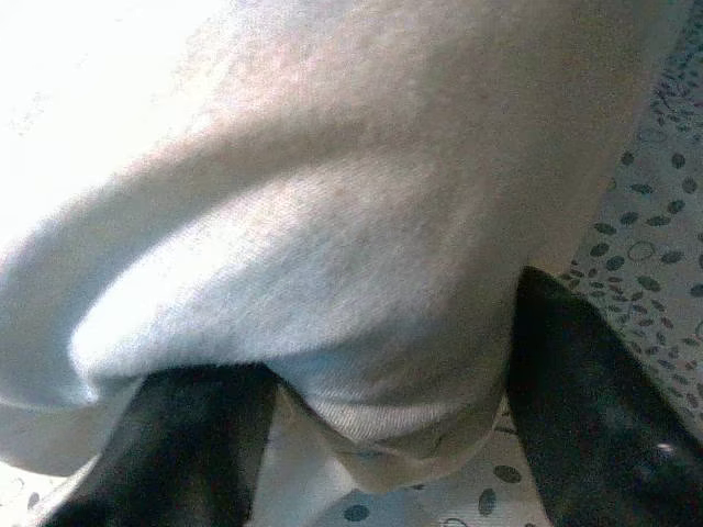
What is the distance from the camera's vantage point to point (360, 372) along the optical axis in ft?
0.198

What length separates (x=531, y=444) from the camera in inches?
2.93

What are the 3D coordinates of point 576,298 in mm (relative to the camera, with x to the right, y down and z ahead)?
(36, 6, 72)

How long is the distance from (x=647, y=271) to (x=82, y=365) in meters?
0.176

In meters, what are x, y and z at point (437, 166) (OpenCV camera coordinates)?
(0.011, -0.011, 0.055)

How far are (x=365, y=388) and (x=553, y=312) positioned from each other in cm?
3.2

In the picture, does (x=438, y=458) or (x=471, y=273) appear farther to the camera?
(x=438, y=458)

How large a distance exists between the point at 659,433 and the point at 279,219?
5.4cm

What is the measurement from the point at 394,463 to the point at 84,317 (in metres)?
0.058

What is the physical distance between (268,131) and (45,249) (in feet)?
0.104

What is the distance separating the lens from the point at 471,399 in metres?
0.073

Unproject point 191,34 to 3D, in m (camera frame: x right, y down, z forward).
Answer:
(-0.020, -0.028, 0.056)

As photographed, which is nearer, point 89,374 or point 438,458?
point 89,374

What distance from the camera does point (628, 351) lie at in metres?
0.066

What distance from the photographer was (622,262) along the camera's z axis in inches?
6.50

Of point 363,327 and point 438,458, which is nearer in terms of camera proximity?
point 363,327

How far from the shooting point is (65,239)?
0.055 m

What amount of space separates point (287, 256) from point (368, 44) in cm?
2.7

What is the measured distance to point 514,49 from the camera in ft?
0.186

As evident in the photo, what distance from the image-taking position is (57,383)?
0.214ft

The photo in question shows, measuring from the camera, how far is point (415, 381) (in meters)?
0.065
